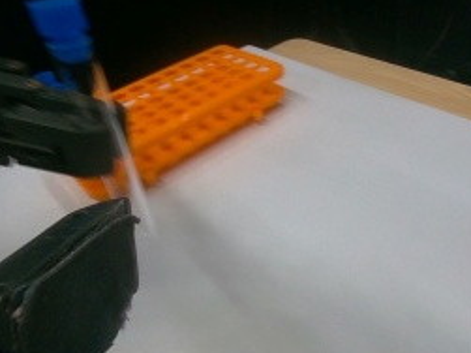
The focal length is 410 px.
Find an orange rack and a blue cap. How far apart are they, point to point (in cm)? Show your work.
Orange rack: pixel (194, 102), depth ≈ 41.5 cm
Blue cap: pixel (57, 10), depth ≈ 13.5 cm
Difference across the image ≈ 3.6 cm
Depth difference = 41.5 - 13.5 = 28.0 cm
Total distance = √(difference across the image² + depth difference²) = √(3.6² + 28.0²) = 28.2 cm
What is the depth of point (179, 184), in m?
0.391
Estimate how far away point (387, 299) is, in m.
0.269
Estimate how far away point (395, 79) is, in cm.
52.7
